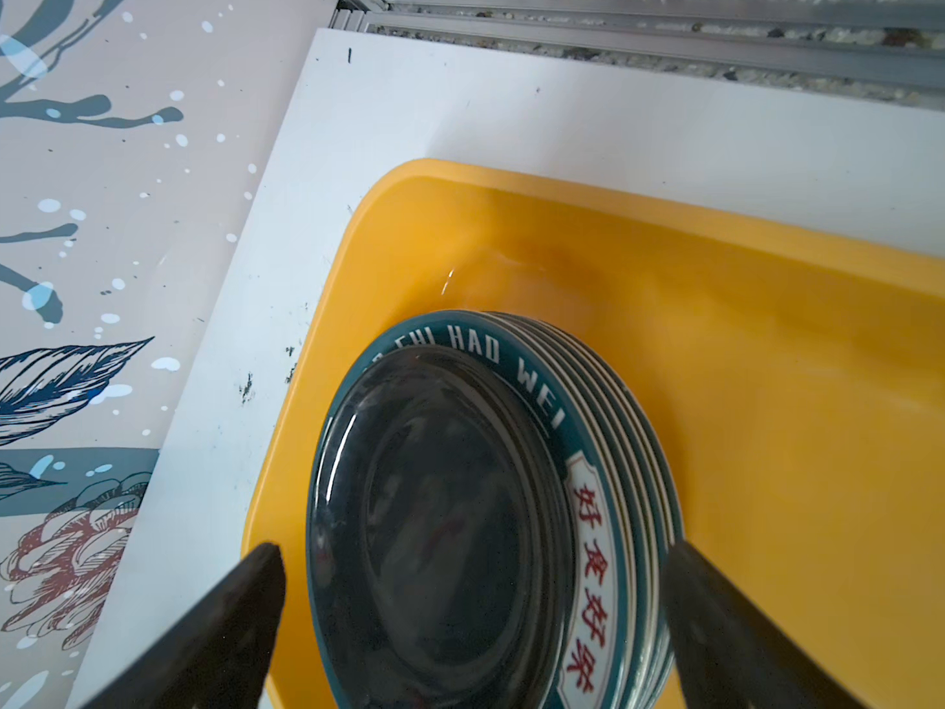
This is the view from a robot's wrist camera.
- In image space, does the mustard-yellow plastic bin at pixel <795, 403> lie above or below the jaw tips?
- above
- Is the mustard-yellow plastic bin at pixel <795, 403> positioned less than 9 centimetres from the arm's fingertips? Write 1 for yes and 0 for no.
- 0
